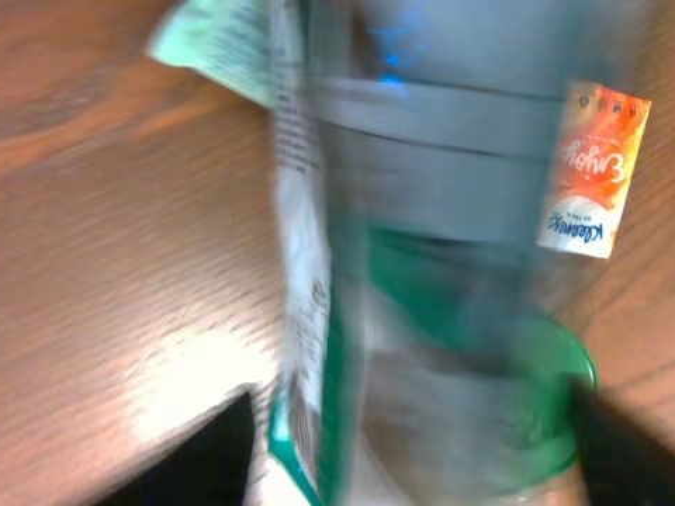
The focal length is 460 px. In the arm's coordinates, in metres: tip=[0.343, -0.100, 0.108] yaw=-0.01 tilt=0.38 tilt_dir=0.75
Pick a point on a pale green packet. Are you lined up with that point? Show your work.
Pale green packet: pixel (210, 35)
Going straight down, the gripper lands at: (333, 285)
Gap right in the picture ≈ -0.044 m
Gap up in the picture ≈ 0.097 m
Picture right, in the arm's axes = (cos(yaw), sin(yaw)) = (cos(-0.01), sin(-0.01)) = (1.000, -0.010)
Picture up, in the arm's axes = (-sin(yaw), cos(yaw)) = (0.010, 1.000)
Move = gap right × picture right + gap up × picture up = -0.044 × (1.000, -0.010) + 0.097 × (0.010, 1.000) = (-0.043, 0.097) m
Goal = tip + move = (0.343, -0.100) + (-0.043, 0.097) = (0.300, -0.003) m
Distance to move = √((-0.043)² + 0.097²) = 0.106 m
Lined up (within 0.02 m)? 0.106 ≥ 0.02, so no
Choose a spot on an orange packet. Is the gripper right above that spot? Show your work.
Orange packet: pixel (603, 121)
Going straight down, the gripper lands at: (333, 285)
Gap right in the picture ≈ 0.111 m
Gap up in the picture ≈ 0.072 m
Picture right, in the arm's axes = (cos(yaw), sin(yaw)) = (cos(-0.01), sin(-0.01)) = (1.000, -0.010)
Picture up, in the arm's axes = (-sin(yaw), cos(yaw)) = (0.010, 1.000)
Move = gap right × picture right + gap up × picture up = 0.111 × (1.000, -0.010) + 0.072 × (0.010, 1.000) = (0.112, 0.071) m
Goal = tip + move = (0.343, -0.100) + (0.112, 0.071) = (0.455, -0.029) m
Distance to move = √(0.112² + 0.071²) = 0.133 m
Lined up (within 0.02 m)? 0.133 ≥ 0.02, so no
